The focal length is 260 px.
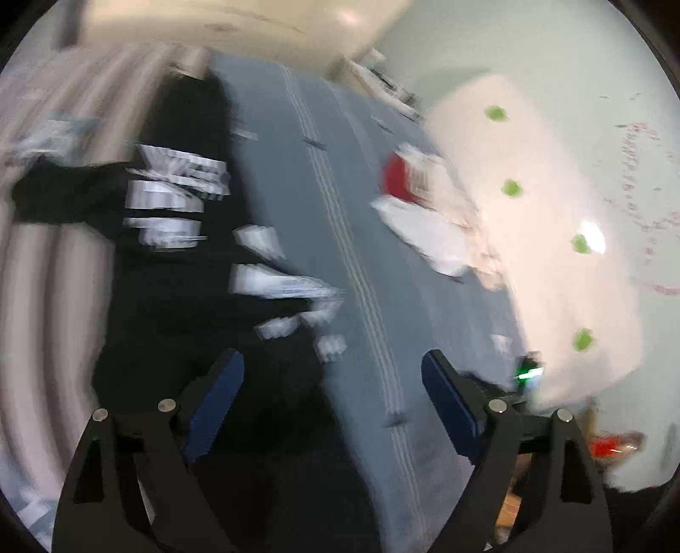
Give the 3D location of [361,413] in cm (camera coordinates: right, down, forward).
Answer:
(3.5, 18.9, 33.0)

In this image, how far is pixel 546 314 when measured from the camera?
2.388 ft

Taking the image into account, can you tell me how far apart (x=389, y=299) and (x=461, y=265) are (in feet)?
1.059

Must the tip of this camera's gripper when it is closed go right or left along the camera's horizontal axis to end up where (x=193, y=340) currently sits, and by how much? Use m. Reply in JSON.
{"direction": "left", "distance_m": 0.144}

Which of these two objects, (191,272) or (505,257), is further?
(505,257)

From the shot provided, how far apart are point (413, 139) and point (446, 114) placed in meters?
0.356

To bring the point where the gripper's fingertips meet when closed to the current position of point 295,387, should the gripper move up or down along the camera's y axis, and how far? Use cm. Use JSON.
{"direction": "down", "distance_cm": 9.4}

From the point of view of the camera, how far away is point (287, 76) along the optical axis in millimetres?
582

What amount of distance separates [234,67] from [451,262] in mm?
755

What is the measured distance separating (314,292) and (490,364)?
509mm

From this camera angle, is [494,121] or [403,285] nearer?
[403,285]

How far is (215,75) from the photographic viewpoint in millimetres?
419

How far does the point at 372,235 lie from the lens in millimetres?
484

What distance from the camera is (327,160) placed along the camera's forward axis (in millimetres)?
502

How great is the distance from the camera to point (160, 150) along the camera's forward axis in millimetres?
288

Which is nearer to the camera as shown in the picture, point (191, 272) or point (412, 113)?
point (191, 272)

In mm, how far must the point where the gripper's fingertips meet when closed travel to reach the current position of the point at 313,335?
207

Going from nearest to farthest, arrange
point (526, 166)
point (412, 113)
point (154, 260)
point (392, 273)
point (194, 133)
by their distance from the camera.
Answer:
point (154, 260) < point (194, 133) < point (392, 273) < point (526, 166) < point (412, 113)

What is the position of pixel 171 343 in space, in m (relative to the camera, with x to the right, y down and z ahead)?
(-0.162, 0.065, 0.218)

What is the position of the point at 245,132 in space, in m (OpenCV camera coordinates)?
(-0.164, -0.261, 0.405)

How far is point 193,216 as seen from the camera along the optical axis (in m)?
0.286

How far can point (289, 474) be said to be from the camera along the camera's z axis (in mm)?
233

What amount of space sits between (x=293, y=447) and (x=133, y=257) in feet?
0.908

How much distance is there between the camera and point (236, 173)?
352 millimetres

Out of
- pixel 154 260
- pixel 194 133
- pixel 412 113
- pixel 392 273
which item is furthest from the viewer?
pixel 412 113

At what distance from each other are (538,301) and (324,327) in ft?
2.805

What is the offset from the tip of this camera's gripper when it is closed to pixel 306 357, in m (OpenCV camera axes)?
(-0.036, 0.063, 0.179)
